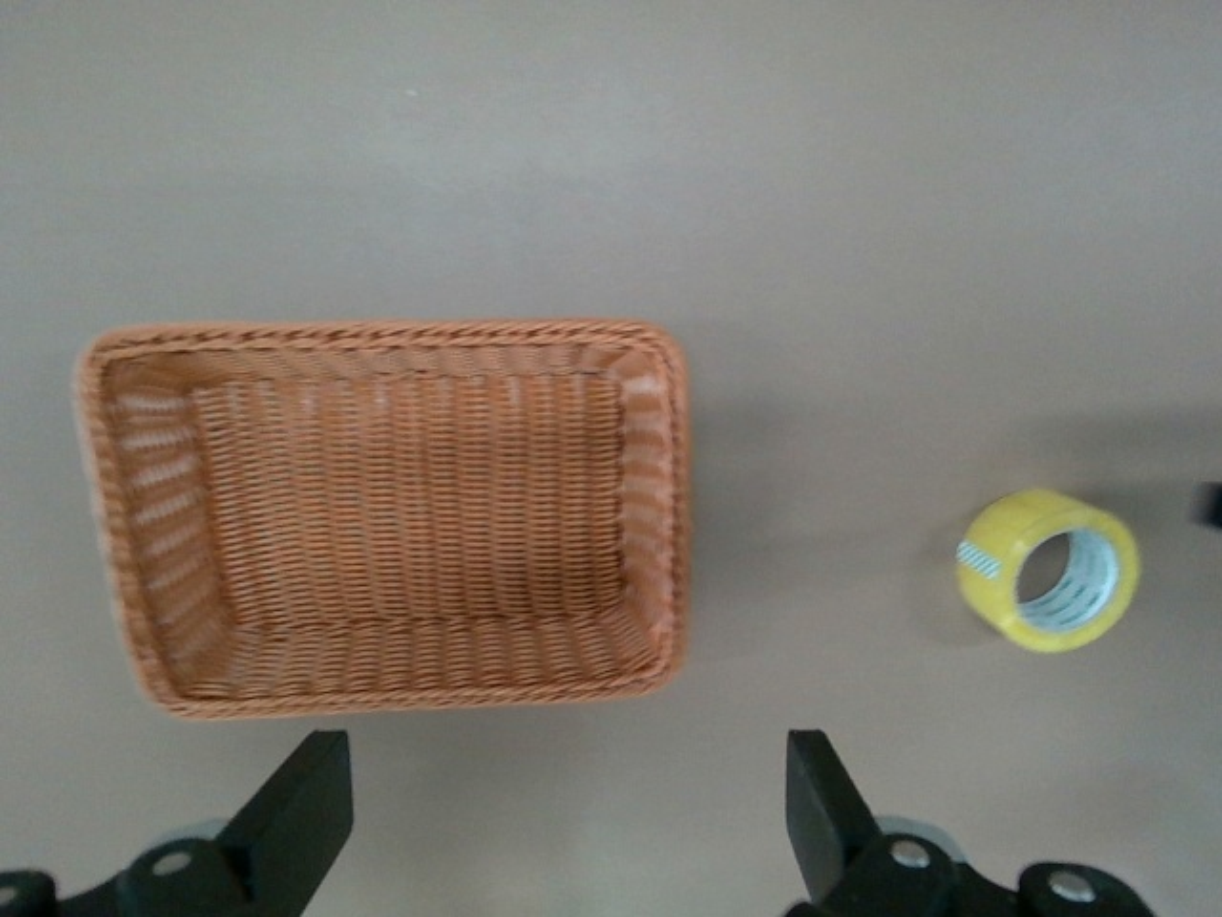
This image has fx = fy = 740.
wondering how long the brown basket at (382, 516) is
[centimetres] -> My estimate is 34.3 centimetres.
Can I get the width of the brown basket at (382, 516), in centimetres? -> Something like 24.1 centimetres.
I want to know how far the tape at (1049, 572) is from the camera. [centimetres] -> Estimated at 56.5 centimetres.
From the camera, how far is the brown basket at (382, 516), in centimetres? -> Approximately 50.0 centimetres.
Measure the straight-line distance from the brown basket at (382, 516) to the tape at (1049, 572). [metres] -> The distance is about 0.497 metres.
